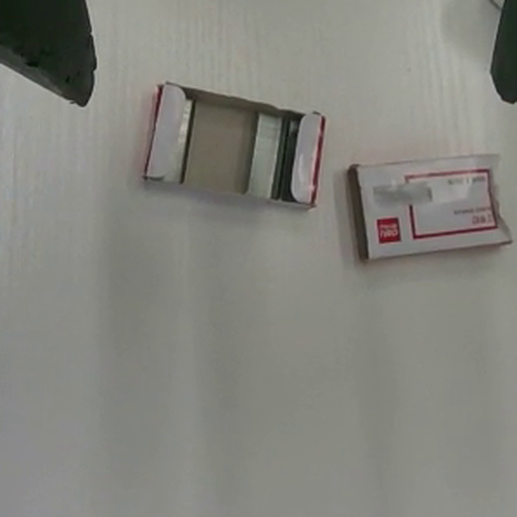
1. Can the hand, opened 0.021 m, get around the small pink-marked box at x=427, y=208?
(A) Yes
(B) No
B
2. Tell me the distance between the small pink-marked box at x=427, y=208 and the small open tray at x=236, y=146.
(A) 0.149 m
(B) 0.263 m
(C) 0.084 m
C
